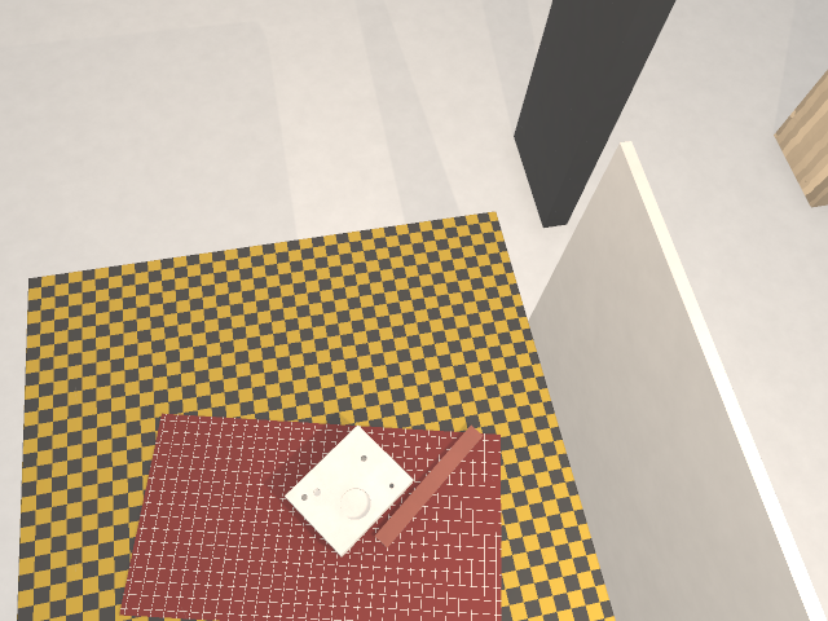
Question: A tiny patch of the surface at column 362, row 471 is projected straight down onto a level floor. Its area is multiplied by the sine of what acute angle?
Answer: 90 deg

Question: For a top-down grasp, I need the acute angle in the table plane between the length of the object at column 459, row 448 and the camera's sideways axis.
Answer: 49 deg

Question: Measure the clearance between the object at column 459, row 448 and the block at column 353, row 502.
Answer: 0.9 centimetres

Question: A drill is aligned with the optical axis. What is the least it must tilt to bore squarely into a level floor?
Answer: 25 deg

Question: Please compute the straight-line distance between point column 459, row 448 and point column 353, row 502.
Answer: 17.4 centimetres

